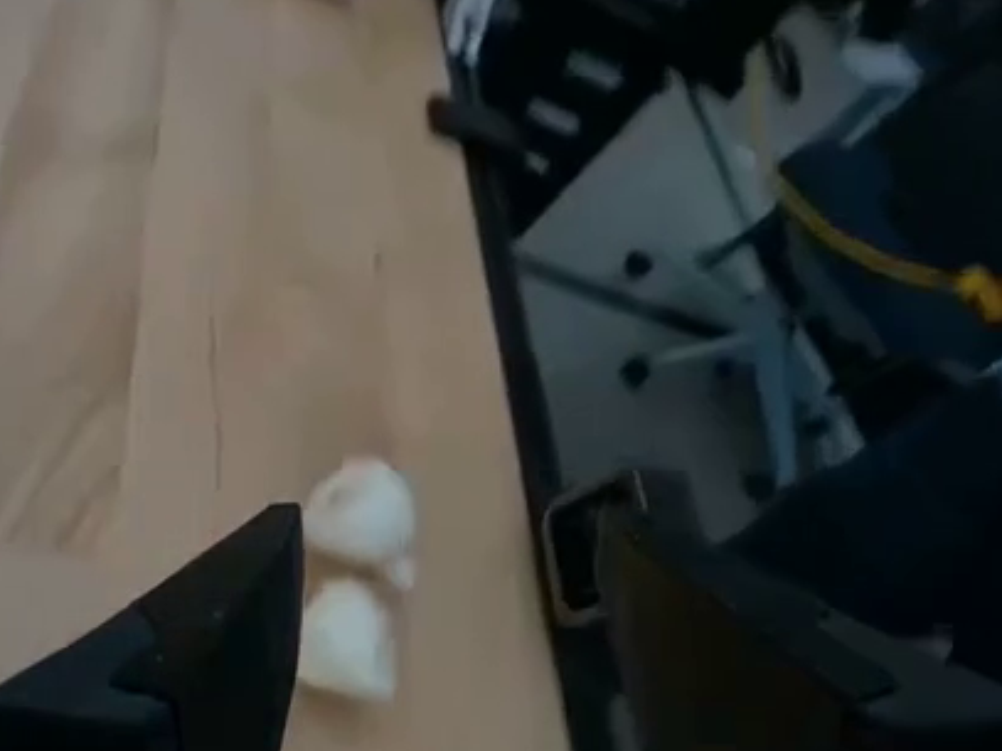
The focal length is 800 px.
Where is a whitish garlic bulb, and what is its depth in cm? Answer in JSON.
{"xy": [345, 631], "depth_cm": 21.6}
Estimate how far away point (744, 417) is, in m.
2.004
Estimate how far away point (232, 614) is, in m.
0.073
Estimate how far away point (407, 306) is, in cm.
32.5
